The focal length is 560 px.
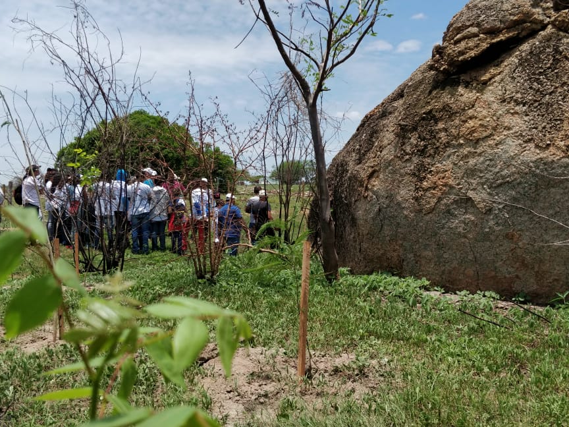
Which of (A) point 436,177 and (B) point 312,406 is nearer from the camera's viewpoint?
(B) point 312,406

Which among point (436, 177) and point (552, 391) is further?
point (436, 177)

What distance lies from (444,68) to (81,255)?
654cm

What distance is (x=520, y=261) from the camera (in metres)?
5.79

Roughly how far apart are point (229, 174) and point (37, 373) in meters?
4.00

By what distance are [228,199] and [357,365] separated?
13.2 feet

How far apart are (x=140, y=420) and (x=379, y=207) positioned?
6442 millimetres

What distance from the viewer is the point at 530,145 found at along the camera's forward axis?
5646 mm

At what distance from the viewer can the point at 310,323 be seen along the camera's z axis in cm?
513

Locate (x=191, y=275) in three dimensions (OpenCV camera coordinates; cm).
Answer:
(-124, 82, 750)

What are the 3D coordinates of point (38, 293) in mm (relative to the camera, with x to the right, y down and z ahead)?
(-284, 92, 656)

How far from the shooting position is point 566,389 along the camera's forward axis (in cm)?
358

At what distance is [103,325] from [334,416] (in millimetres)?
2866

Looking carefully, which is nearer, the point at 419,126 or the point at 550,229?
the point at 550,229

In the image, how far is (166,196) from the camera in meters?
8.63

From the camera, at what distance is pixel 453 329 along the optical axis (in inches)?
193

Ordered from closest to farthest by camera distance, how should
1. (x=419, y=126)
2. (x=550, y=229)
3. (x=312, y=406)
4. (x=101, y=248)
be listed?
(x=312, y=406)
(x=550, y=229)
(x=419, y=126)
(x=101, y=248)

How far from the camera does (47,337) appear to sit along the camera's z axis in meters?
5.25

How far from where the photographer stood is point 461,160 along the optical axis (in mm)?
6156

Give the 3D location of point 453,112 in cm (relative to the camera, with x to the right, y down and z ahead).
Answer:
(195, -116, 636)

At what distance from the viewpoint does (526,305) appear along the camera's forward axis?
571 centimetres

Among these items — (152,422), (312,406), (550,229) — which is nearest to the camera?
(152,422)

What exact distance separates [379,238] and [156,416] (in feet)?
21.4
